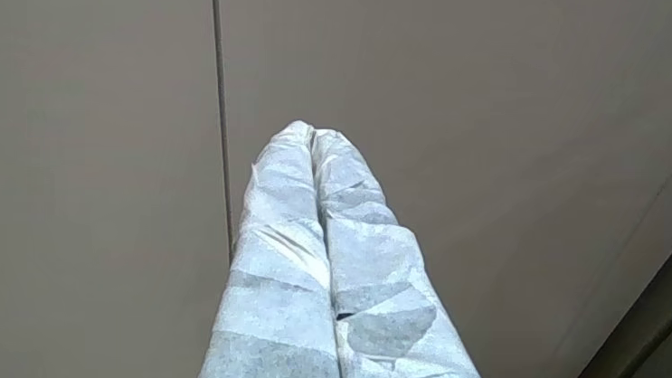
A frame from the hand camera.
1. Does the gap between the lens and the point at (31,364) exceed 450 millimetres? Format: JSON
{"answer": true}
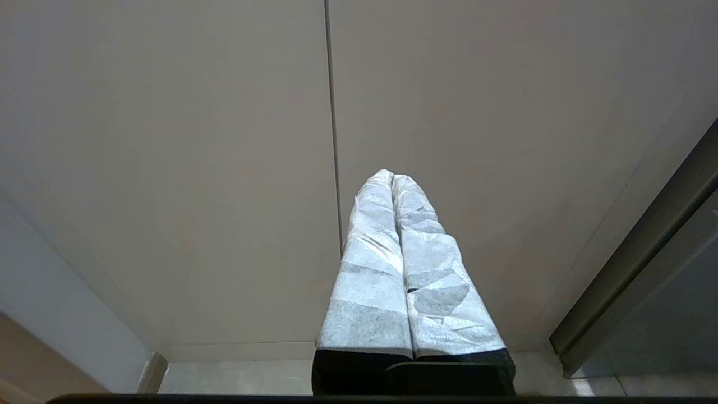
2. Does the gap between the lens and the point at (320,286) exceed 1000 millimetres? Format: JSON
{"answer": false}
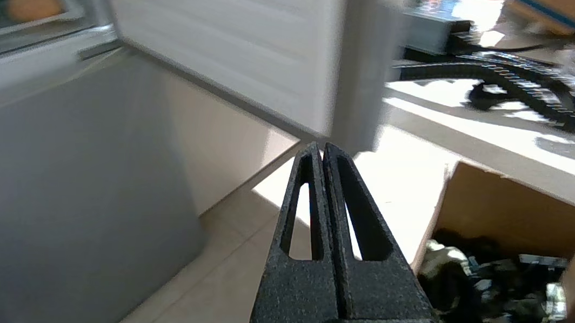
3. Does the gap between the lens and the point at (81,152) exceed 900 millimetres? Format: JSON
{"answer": false}
